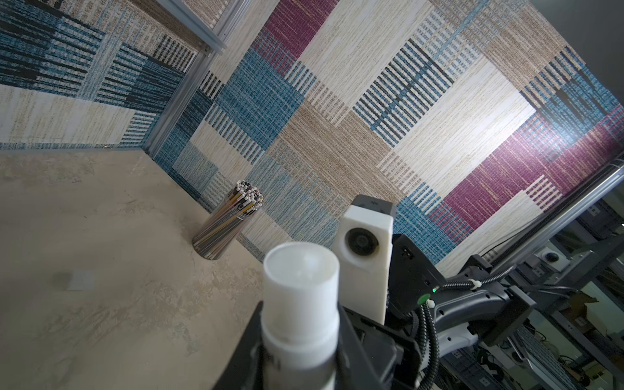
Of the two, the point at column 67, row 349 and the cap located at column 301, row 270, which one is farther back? The point at column 67, row 349.
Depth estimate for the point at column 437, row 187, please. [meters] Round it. Around 0.63 metres.
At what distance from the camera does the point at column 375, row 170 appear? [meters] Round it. Around 0.64 metres.
